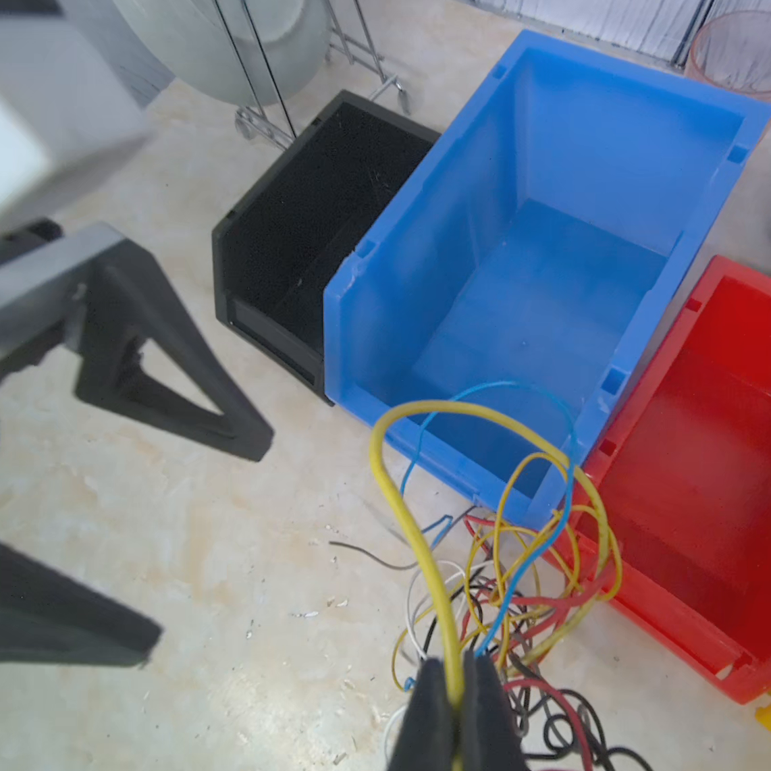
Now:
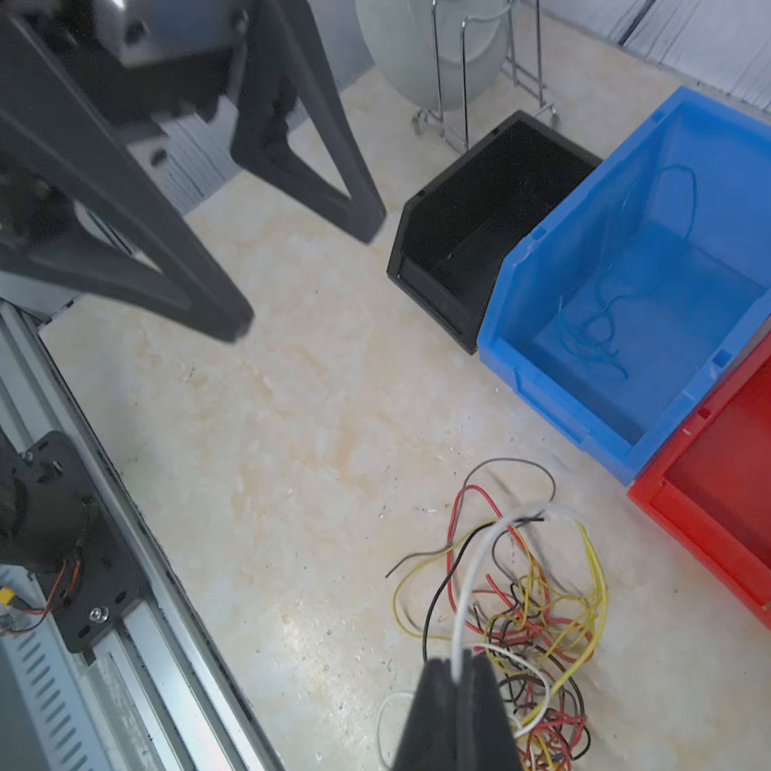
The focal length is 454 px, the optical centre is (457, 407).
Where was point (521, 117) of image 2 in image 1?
[347, 99]
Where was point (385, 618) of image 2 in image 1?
[269, 770]
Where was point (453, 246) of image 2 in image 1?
[303, 268]
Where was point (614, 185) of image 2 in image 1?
[461, 167]
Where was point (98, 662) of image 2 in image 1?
out of view
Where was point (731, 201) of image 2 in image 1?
[610, 163]
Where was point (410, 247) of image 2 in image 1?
[237, 283]
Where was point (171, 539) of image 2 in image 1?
out of view
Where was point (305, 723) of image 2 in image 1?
out of view
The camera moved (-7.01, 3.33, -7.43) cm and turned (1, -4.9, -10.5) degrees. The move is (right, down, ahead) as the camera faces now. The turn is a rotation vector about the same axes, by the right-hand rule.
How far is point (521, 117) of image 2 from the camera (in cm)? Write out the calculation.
Same point in image 1: (347, 99)
Lens distortion: small, but non-square pixels can throw off triangulation
Depth by eye ≈ 40.7 cm
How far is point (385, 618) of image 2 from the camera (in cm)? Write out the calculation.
Same point in image 1: (269, 770)
Lens distortion: small, but non-square pixels can throw off triangulation
Depth by eye ≈ 34.8 cm
